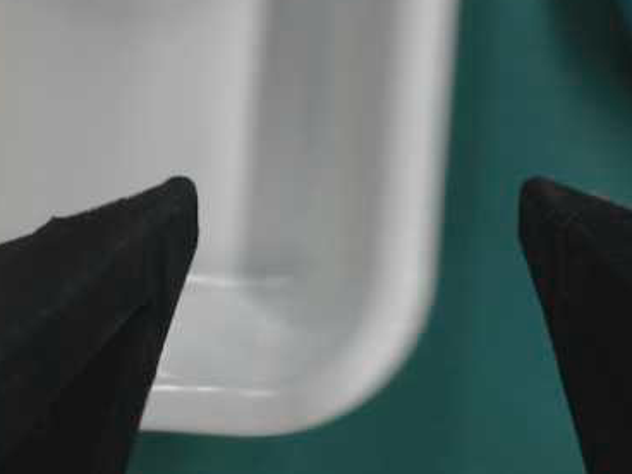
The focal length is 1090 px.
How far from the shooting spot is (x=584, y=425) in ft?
0.452

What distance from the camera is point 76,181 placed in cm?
24.8

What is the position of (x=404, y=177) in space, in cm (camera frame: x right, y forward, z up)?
(1.7, 20.6, 1.1)

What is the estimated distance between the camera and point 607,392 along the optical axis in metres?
0.135

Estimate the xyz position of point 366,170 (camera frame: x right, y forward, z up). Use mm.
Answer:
(10, 217, 13)

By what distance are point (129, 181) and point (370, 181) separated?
0.062 m

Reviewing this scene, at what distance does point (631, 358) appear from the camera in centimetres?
12.2

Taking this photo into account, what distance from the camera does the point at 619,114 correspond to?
243mm

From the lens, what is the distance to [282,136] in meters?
0.246

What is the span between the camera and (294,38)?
24.5 cm

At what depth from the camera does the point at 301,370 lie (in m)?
0.213

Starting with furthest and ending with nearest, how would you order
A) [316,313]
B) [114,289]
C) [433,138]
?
[316,313]
[433,138]
[114,289]

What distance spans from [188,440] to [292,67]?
3.45 inches

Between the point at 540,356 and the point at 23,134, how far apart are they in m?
0.127

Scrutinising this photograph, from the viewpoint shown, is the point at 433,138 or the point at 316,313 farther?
the point at 316,313

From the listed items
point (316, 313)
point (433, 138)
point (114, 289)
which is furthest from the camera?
point (316, 313)

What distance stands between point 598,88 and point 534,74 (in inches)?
0.57

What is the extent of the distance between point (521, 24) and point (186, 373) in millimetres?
107

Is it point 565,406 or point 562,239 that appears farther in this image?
point 565,406

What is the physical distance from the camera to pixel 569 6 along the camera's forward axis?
0.243m

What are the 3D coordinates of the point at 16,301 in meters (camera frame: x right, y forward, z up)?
(-0.029, 0.107, -0.006)

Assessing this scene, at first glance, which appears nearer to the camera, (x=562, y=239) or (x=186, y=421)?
(x=562, y=239)
